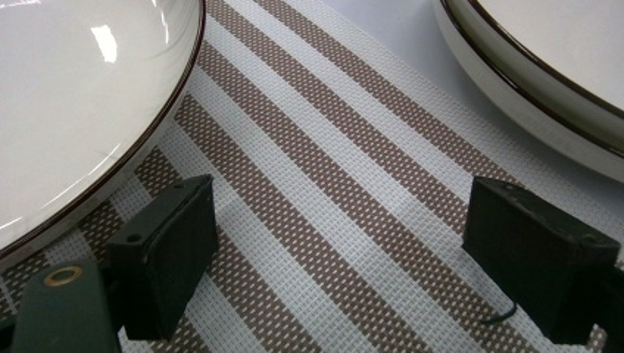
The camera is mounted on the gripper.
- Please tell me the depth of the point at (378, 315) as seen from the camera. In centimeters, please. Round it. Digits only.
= 9
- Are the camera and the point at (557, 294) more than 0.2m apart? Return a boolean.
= False
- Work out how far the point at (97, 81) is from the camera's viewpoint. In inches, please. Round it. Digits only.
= 5
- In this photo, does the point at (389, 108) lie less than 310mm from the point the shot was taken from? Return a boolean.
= True
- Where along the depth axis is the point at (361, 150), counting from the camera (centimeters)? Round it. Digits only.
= 12
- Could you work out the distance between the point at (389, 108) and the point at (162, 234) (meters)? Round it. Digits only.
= 0.10
